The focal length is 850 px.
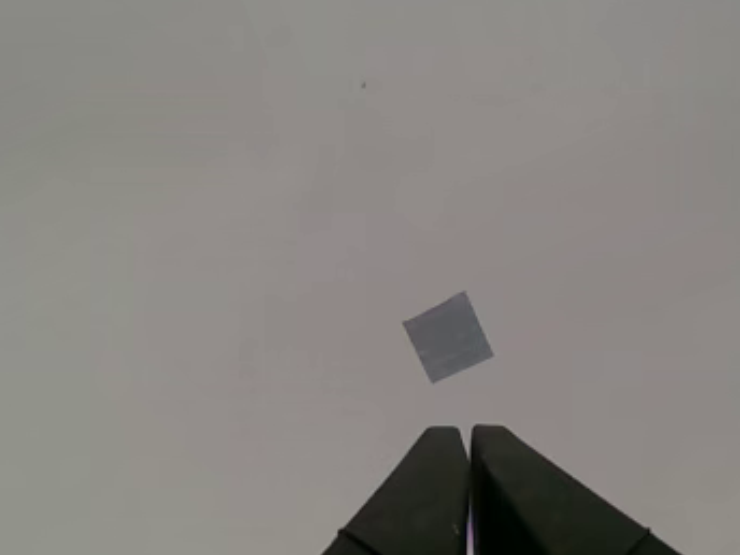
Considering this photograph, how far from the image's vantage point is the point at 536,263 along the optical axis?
0.291m

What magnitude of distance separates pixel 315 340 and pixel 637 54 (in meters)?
0.148

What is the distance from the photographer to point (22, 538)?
30.2 cm

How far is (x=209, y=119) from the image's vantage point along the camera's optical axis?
0.302m

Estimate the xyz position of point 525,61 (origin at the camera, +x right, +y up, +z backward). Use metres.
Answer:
(0.054, 0.074, -0.293)

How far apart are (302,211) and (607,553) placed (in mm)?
239

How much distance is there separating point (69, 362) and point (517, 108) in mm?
182

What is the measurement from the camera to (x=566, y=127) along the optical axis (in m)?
0.292

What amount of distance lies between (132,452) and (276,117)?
0.130 metres

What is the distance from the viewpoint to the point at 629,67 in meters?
0.290

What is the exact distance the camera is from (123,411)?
0.301m

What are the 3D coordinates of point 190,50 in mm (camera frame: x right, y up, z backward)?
(-64, 80, -303)

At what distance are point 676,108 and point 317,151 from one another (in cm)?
12.4

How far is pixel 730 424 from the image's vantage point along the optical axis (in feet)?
0.937

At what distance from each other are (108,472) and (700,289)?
0.714 ft

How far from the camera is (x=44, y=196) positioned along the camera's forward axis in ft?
1.004

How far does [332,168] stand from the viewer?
29.8 centimetres

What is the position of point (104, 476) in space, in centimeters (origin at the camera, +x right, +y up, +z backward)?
(-9.6, -7.2, -30.0)
